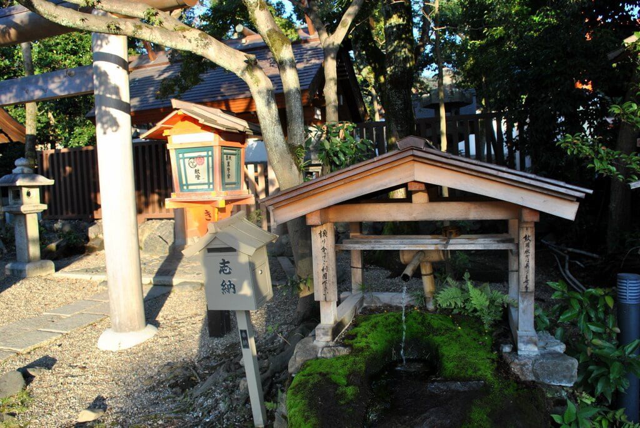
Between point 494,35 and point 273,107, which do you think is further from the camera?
point 494,35

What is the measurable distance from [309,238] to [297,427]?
264 cm

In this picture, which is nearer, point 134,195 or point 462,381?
point 462,381

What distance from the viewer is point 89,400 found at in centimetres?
457

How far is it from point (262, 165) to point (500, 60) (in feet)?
15.7

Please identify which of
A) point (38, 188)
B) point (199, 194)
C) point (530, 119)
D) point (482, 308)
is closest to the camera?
point (482, 308)

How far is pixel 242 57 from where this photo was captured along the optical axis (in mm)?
4852

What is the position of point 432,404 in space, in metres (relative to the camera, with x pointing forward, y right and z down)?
(3.08, 0.72, 1.22)

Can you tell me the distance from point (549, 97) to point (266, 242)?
17.7 feet

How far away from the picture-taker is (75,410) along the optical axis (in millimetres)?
4387

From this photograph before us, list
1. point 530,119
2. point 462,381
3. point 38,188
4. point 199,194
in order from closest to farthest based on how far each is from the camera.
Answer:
point 462,381 < point 199,194 < point 530,119 < point 38,188

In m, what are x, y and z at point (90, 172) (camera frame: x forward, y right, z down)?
(12.79, -6.07, -1.09)

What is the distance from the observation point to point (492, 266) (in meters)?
7.62

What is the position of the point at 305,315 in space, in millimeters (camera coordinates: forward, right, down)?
(5465, -159, 1146)

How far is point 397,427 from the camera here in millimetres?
2891

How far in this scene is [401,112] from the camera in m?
7.60

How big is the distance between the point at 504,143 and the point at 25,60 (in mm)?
10614

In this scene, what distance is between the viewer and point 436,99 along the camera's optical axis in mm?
14641

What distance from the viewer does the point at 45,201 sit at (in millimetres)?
13477

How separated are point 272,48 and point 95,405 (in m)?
3.92

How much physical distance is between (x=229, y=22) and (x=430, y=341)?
24.7 feet

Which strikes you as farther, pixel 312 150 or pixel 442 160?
pixel 312 150

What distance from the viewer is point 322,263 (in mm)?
3910
